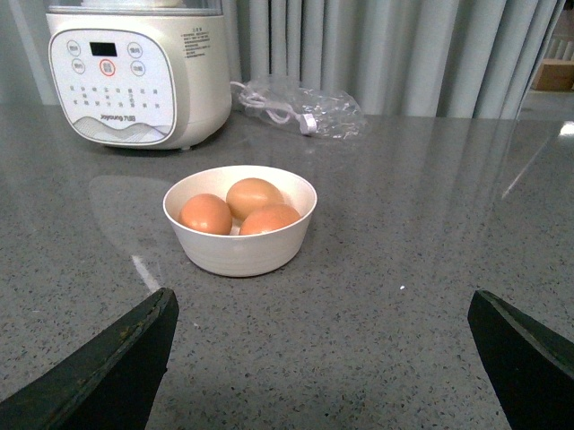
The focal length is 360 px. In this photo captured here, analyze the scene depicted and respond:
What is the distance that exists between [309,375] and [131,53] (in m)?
0.385

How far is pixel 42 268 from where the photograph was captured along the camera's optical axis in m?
0.275

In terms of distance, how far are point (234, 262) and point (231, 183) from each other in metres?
0.100

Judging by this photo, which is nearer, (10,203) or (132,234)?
(132,234)

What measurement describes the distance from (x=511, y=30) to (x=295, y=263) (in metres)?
0.608

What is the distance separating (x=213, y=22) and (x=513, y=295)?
45.1 cm

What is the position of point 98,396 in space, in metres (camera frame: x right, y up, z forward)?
(-0.036, -0.033, 0.066)

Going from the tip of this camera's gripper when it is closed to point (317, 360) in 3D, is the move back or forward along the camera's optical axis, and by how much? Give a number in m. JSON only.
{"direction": "forward", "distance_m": 0.107}

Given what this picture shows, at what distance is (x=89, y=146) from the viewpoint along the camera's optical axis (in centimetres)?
51.2

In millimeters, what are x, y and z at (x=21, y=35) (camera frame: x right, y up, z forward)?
(-493, 341, 655)

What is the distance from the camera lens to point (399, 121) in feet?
2.147

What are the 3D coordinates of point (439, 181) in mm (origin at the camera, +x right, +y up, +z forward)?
(183, 46, 429)

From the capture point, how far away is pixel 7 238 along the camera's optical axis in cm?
31.0

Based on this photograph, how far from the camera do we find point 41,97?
728 mm

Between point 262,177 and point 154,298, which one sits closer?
point 154,298

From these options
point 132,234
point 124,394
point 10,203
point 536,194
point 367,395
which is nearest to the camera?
point 124,394

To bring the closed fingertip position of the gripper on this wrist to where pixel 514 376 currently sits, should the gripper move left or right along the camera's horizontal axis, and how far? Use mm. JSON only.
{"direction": "right", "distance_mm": 45}

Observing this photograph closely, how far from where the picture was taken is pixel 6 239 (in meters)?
0.309

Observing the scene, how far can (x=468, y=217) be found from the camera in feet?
1.161

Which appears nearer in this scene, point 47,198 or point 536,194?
point 47,198

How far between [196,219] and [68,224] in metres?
0.150

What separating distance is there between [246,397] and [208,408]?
0.020 meters

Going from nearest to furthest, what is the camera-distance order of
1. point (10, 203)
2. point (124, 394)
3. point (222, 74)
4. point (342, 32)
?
1. point (124, 394)
2. point (10, 203)
3. point (222, 74)
4. point (342, 32)

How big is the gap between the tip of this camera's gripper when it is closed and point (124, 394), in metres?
0.052

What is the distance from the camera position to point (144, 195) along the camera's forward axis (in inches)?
15.08

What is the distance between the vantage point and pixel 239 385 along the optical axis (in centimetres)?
19.3

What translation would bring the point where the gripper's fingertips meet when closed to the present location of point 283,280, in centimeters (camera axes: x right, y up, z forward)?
(-1.1, -2.3, 16.7)
